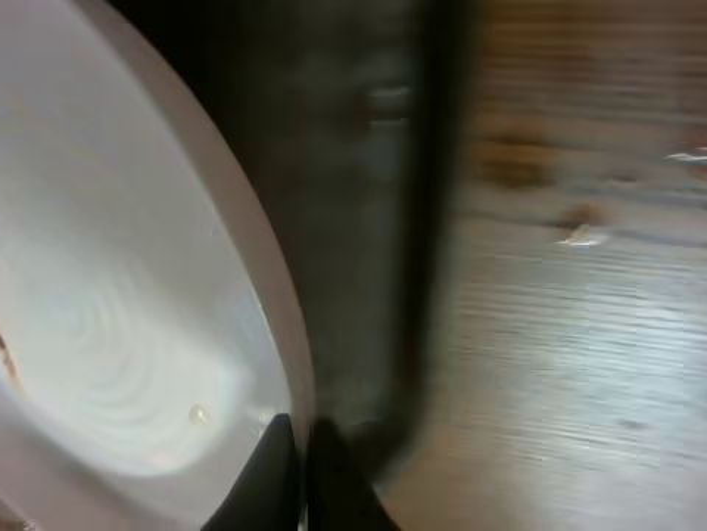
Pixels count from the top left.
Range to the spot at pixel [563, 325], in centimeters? It's roughly 14.2 cm from the lens.
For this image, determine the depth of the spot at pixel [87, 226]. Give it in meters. 0.102 m or so.
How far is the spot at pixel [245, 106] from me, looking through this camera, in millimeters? The camera is 123 mm from the spot at pixel [245, 106].
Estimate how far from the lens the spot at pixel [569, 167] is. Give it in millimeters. Its depth is about 123 mm.
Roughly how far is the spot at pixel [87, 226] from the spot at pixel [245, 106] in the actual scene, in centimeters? Approximately 5.0 cm.
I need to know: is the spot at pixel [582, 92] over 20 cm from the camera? No.
